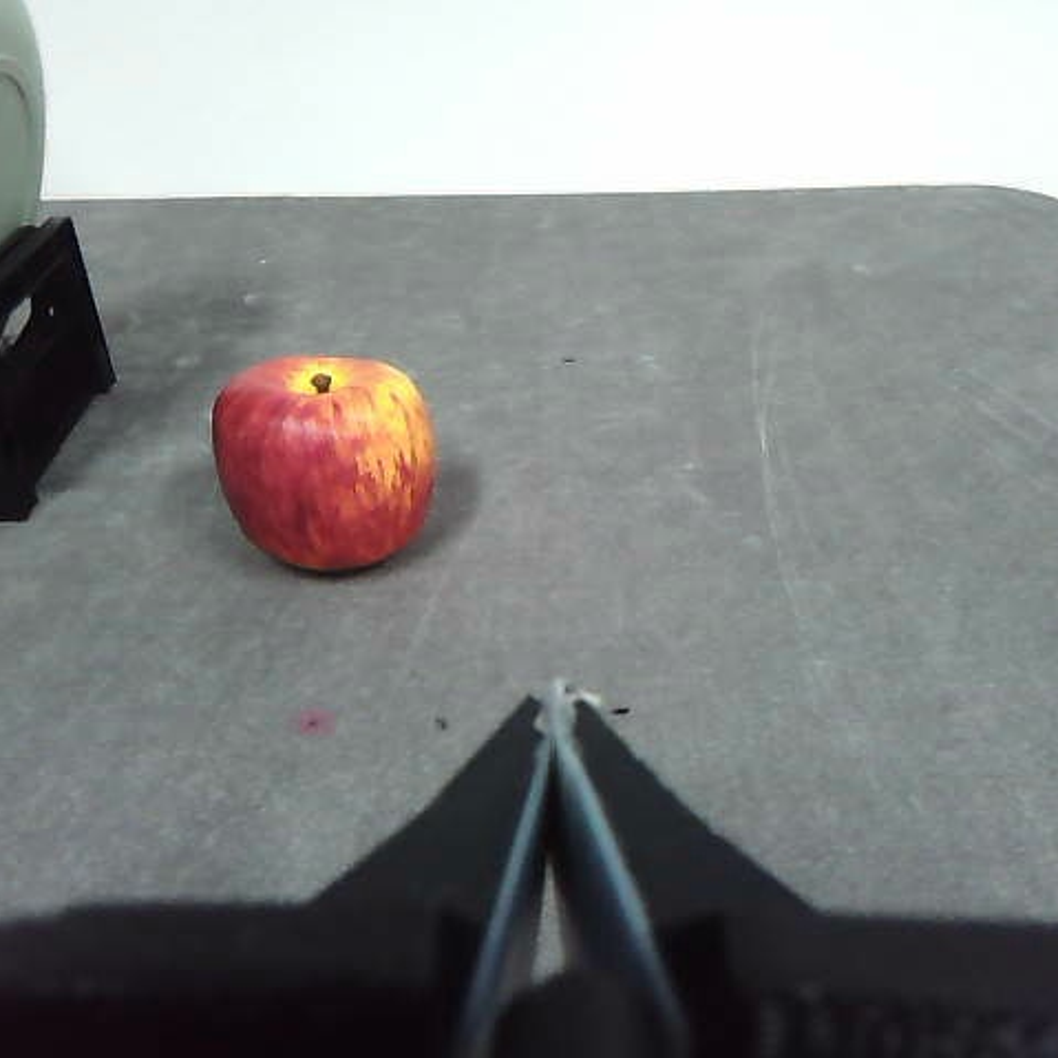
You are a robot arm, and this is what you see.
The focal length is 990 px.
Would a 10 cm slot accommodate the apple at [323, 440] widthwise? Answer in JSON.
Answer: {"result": true}
